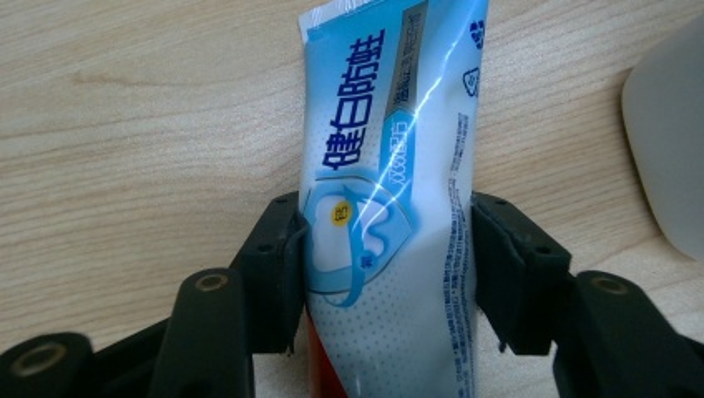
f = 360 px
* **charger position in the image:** Charger not visible.
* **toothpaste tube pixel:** <389, 191>
